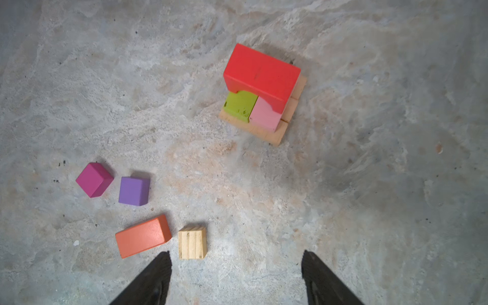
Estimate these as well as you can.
[request] To retreat from the pink block seen at (94, 179), should a gripper at the image's centre head left or right in the picture? Return JSON.
[reply] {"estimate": "right"}
[request] Printed on a clear overhead transparency and flipped over, which side of the ridged tan wooden block seen at (192, 235) would the pink block seen at (94, 179) show up on, right or left? Return JSON.
[reply] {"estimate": "right"}
